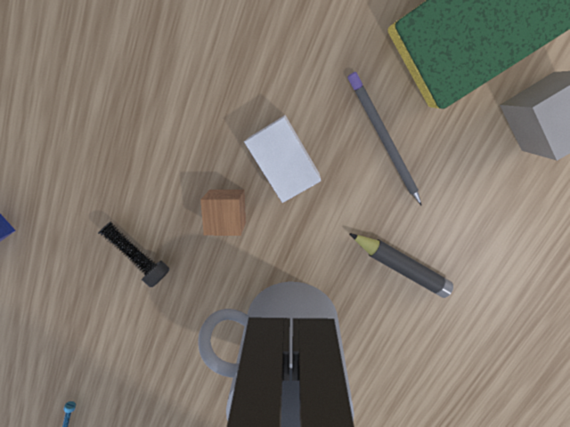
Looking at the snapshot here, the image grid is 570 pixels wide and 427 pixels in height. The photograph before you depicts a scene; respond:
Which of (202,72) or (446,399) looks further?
(446,399)

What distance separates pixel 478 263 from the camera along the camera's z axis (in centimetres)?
34.6

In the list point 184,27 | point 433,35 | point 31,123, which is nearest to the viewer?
point 433,35

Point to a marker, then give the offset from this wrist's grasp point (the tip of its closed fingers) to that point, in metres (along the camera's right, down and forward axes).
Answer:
(405, 265), offset (0.105, 0.011, 0.218)

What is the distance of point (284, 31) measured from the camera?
0.948ft

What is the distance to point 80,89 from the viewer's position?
0.308 m

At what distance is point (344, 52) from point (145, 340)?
336 mm

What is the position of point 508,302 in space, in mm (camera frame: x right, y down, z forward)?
(215, 86, 358)

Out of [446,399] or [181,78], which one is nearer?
[181,78]

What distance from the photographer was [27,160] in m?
0.329

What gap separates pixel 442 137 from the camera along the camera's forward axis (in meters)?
0.310

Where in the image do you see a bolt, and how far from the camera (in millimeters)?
[135, 254], 337 millimeters

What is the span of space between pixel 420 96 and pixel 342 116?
6.4cm

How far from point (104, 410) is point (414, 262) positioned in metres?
0.376

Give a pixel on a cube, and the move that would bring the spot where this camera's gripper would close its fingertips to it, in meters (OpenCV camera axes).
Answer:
(223,212), offset (-0.052, -0.037, 0.192)

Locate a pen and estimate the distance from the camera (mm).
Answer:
(384,135), 304 mm

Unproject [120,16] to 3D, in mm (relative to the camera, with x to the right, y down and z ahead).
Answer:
(-128, -154, 290)

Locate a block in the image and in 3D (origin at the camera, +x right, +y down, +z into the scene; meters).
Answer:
[283,159], at (-0.001, -0.042, 0.292)

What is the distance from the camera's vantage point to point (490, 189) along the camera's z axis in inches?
12.73

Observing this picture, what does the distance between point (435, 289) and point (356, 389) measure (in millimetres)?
146

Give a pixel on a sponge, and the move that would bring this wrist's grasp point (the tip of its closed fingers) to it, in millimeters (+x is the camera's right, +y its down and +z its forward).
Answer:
(472, 41), offset (130, -156, 148)

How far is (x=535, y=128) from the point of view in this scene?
0.271m

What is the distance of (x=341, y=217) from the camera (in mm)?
336
